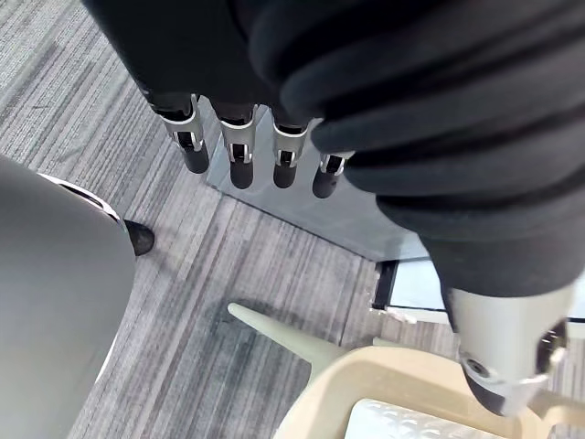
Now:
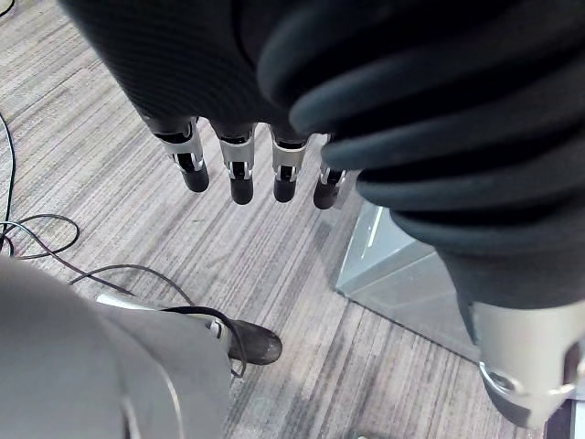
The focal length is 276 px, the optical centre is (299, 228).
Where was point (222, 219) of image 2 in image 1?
[71, 106]
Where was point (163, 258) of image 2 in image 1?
[1, 151]
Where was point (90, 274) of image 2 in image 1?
out of view
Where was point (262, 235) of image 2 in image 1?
[124, 128]
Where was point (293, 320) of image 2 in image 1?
[167, 214]
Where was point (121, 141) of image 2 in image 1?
out of view
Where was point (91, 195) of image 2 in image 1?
out of view
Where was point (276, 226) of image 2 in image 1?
[141, 118]
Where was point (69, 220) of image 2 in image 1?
out of view
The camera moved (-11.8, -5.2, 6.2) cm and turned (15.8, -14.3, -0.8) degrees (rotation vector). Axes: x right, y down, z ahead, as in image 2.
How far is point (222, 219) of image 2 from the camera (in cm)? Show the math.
Match in image 1: (71, 106)
Lens distortion: small
With the camera's turn undone = (71, 106) rotated by (-15.8, 14.3, 0.8) degrees = (181, 198)
Disparity in x = 181 - 222 = -41 px
Pixels from centre = 181 - 299 = -118 px
Depth = (focal length * move right - pixels from centre * move ahead) / disparity = (276 * (-11.8) - (-118) * 6.2) / (-41) = (-3256.8 - (-731.6)) / (-41) = -2525.2 / (-41) = 61.6 cm
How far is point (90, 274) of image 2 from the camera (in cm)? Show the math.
Match in image 1: out of view, so can't triangulate
Depth: about 53.0 cm
